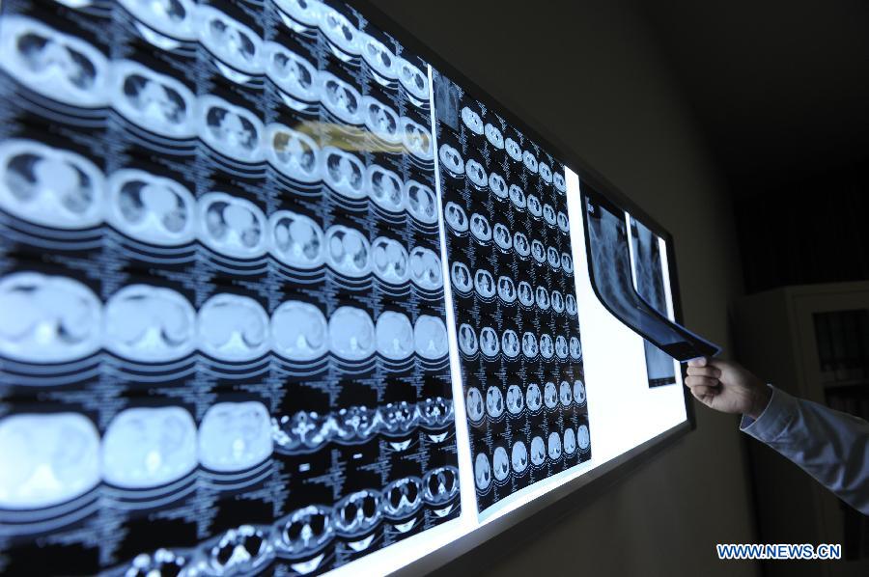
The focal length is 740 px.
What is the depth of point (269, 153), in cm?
57.0
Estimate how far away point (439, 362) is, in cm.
70.7
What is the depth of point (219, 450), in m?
0.514
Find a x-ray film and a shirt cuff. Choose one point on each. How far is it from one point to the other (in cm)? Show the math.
X-ray film: pixel (511, 299), depth ≈ 83.8 cm
Shirt cuff: pixel (771, 417), depth ≈ 111.0 cm
Gap in the image plane ≈ 45.8 cm
Depth gap = 111.0 − 83.8 = 27.2 cm
Total distance = √(gap in the image plane² + depth gap²) = √(45.8² + 27.2²) = 53.3 cm
